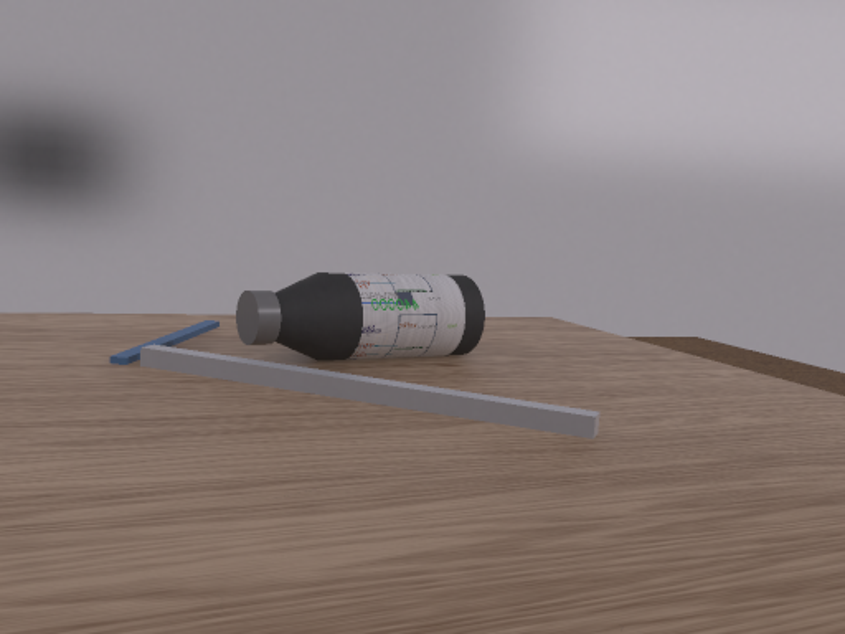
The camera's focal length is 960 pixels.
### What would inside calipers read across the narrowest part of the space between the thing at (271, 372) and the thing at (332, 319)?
2.6 centimetres

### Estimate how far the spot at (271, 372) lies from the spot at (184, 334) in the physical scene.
13.2 centimetres

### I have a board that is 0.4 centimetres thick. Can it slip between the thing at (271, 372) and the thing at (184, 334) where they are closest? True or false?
true

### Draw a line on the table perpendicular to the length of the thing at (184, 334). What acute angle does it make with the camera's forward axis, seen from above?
83°

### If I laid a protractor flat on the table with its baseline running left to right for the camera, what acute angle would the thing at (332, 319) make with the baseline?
34°

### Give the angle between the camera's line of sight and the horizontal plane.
8°

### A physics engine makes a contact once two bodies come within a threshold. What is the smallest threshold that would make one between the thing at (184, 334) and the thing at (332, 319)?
4.6 centimetres

